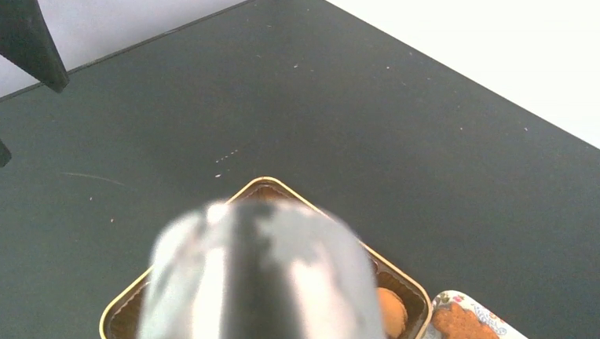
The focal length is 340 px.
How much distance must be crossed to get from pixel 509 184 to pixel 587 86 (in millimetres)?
183

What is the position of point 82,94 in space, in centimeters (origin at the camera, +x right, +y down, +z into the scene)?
(-28.8, -9.9, 43.2)

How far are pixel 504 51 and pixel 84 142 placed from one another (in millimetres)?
576

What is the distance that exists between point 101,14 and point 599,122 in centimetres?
72.2

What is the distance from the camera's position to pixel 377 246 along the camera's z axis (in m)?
0.344

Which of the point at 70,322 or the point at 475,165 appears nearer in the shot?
the point at 70,322

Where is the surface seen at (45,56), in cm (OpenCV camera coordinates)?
(-15.0, -6.7, 19.2)

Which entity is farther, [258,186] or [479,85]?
[479,85]

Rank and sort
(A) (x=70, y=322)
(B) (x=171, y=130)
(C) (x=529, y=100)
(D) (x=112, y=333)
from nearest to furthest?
1. (D) (x=112, y=333)
2. (A) (x=70, y=322)
3. (B) (x=171, y=130)
4. (C) (x=529, y=100)

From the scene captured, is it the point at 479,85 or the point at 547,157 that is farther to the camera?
the point at 479,85

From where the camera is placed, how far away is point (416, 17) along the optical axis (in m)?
0.565

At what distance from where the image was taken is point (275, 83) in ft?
1.586

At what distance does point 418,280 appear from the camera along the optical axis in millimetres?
326

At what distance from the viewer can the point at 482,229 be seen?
1.212ft

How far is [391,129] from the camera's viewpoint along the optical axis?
44.9 centimetres

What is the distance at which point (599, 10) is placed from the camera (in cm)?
41.1

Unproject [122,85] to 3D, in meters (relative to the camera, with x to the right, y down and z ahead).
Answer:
(-0.243, -0.115, 0.451)

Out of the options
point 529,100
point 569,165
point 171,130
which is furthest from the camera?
point 529,100

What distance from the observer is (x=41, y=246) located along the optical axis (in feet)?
0.998

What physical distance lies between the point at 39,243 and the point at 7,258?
1.08 inches

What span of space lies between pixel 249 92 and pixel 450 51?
33.3cm

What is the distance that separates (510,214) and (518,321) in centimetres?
11.9

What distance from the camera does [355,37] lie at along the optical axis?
57.8 centimetres
